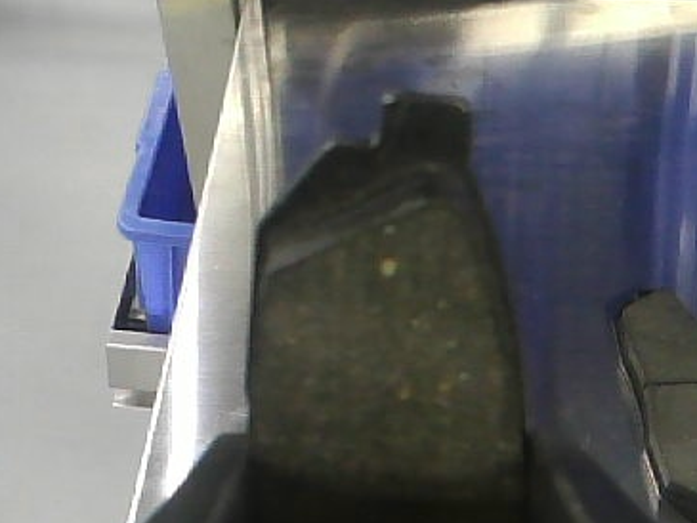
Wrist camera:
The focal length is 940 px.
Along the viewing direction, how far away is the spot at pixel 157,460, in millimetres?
Roughly 358 mm.

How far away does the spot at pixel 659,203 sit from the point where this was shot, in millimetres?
Roughly 448 mm.

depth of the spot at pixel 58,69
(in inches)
Roughly 71.1 in.

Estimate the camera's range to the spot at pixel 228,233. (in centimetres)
Roughly 44.2 cm.

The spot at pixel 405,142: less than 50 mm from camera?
No.

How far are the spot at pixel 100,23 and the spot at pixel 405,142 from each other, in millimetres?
Roughly 1939 mm.

